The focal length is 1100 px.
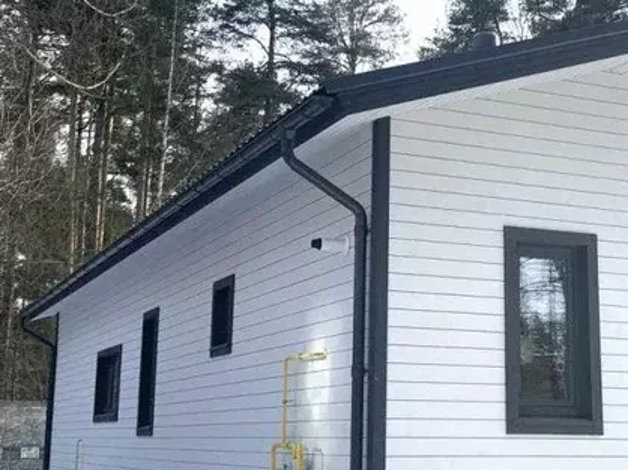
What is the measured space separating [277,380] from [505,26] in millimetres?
20433

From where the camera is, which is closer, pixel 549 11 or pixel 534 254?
pixel 534 254

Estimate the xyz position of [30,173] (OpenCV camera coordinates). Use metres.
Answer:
(-3.15, -0.70, 12.77)

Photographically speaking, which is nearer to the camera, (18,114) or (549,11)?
(18,114)

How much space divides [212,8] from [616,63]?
66.0ft

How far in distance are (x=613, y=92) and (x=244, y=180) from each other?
2.72 meters

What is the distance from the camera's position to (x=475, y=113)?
684 centimetres

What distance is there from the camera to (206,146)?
82.9ft

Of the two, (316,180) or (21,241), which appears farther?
(21,241)

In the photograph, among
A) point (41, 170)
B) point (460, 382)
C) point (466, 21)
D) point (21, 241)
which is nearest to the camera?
point (460, 382)

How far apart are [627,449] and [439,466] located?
1.34 metres

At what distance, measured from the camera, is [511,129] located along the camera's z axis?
694 centimetres

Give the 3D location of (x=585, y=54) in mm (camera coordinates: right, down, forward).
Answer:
(1696, -1129, 6723)

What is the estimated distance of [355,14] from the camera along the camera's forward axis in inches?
1047

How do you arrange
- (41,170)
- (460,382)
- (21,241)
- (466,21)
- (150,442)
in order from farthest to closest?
(466,21), (21,241), (41,170), (150,442), (460,382)

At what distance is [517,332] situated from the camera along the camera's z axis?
6723 mm

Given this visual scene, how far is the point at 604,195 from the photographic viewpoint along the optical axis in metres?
7.12

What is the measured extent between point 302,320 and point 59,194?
52.4 ft

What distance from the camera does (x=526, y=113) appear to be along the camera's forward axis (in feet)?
23.0

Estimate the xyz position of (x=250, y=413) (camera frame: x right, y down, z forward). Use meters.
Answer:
(-0.47, 1.35, 8.43)

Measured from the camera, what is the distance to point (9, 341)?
1054 inches

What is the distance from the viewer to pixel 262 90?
2548cm

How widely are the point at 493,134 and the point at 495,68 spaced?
55 cm
